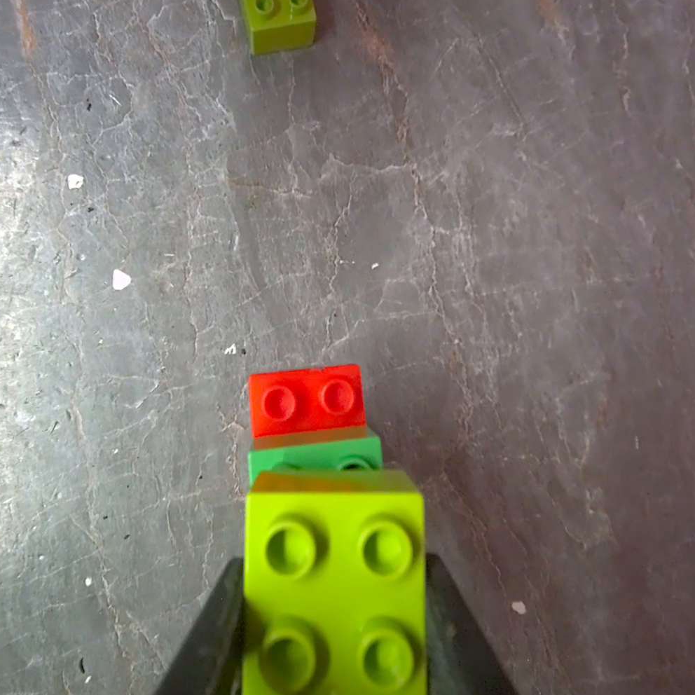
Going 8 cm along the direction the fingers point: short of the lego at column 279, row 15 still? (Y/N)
Y
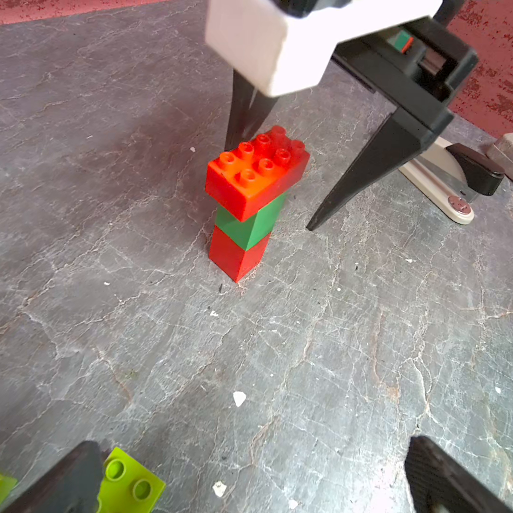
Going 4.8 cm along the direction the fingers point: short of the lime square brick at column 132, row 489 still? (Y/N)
N
